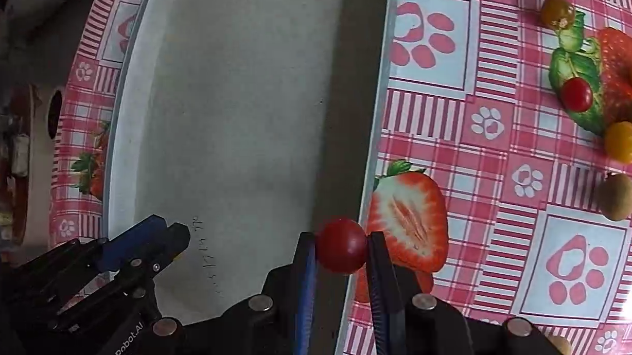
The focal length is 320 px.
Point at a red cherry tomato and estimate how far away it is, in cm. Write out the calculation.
Pixel: (340, 242)
Opposite edges: (341, 218), (341, 272)
Size in pixels = 272 - 218 = 54 px
True size: about 1.9 cm
Distance = focal length * true size / size in pixels = 320 * 1.9 / 54 = 11.3 cm
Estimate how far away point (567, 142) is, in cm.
15.1
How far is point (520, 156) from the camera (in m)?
0.160
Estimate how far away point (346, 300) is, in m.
0.150
